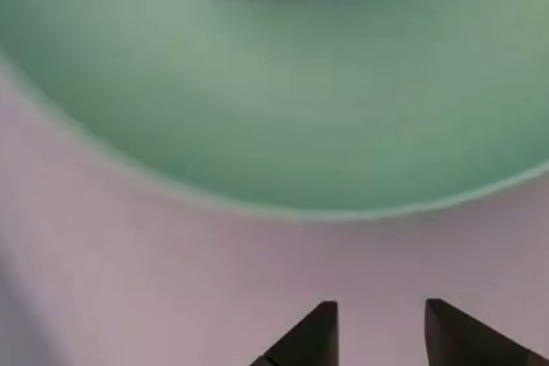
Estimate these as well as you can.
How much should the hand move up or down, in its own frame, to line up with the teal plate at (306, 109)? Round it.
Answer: Move 2 inches up.
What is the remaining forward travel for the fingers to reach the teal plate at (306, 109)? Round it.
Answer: The teal plate at (306, 109) is 2 inches ahead.
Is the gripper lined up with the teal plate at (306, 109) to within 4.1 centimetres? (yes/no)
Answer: no
